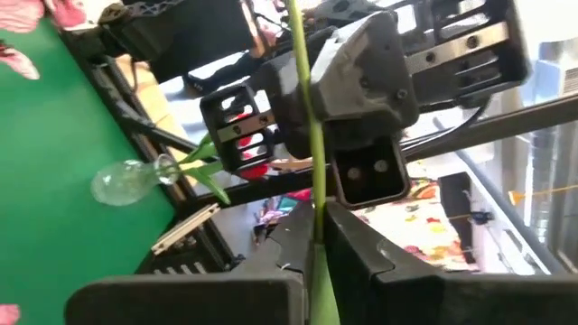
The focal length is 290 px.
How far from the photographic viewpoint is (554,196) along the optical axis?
2.94 metres

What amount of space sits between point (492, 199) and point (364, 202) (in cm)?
373.4

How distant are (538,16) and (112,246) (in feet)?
12.05

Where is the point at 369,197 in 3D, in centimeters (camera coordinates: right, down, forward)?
(5.3, 2.2, 19.8)

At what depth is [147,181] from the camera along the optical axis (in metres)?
0.47

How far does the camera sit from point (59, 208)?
1.395 ft

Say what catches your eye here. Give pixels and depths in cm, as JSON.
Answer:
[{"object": "green stem", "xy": [319, 182], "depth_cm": 10.3}]

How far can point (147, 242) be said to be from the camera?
567 millimetres

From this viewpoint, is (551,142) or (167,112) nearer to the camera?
(167,112)

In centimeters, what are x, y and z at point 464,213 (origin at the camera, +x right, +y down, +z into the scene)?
(205.1, 57.2, 344.7)

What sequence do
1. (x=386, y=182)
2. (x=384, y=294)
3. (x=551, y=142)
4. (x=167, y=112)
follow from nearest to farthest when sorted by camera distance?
(x=384, y=294) < (x=386, y=182) < (x=167, y=112) < (x=551, y=142)

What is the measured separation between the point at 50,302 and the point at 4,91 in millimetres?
293

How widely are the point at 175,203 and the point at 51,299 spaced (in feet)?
0.97

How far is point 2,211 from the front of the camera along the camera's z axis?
36.2 centimetres

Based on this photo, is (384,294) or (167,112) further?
(167,112)

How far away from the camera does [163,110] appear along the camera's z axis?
27.84 inches

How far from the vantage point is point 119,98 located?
0.56 metres

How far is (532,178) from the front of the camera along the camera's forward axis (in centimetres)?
291.9
